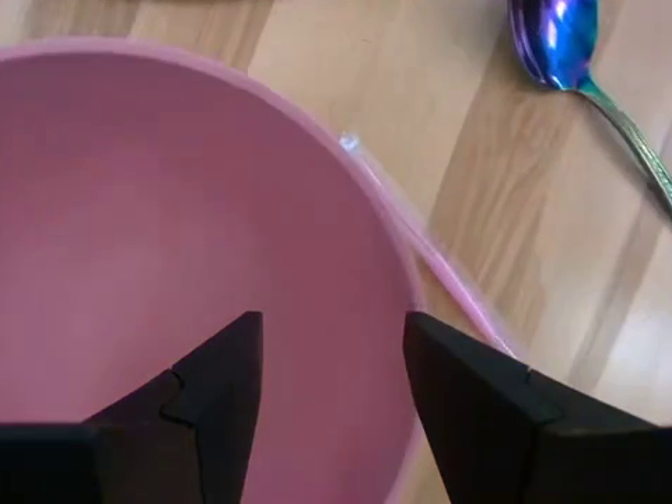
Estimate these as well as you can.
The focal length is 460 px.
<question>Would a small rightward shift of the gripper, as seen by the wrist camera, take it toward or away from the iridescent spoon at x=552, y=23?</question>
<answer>toward</answer>
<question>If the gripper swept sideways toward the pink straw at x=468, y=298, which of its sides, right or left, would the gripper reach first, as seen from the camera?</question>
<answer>left</answer>
